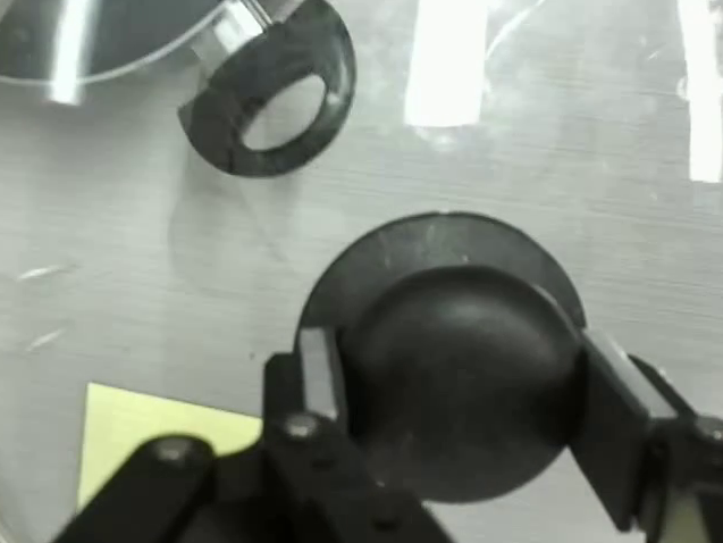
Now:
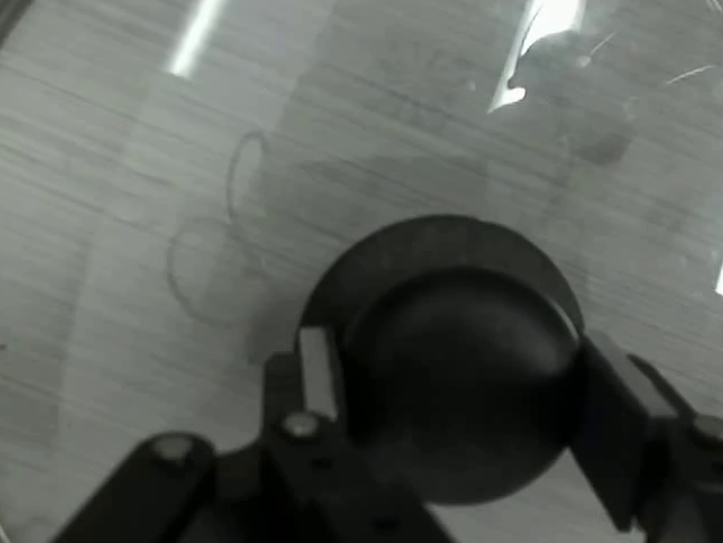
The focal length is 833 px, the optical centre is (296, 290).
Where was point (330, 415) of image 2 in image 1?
on the gripper
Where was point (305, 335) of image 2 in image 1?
on the gripper
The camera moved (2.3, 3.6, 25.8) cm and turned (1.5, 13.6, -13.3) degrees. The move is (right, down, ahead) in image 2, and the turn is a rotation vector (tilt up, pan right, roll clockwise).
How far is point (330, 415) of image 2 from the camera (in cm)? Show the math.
Same point in image 1: it moves with the camera, so can't triangulate
Estimated depth ≈ 13.2 cm
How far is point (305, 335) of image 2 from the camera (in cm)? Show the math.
Same point in image 1: it moves with the camera, so can't triangulate
Estimated depth ≈ 16.2 cm
